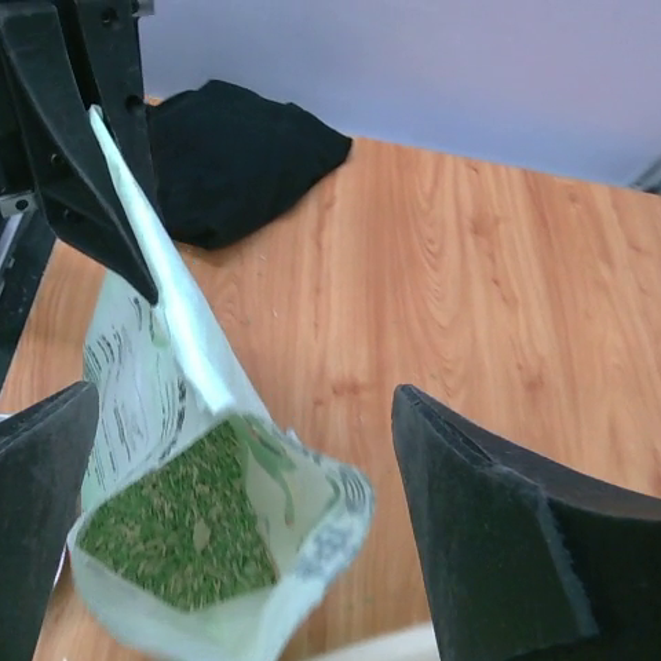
**Question:** How far across, left or right, is the black cloth near column 237, row 154 from the jaws in inches? Number only. Use signs: + is right.
**Answer:** -0.8

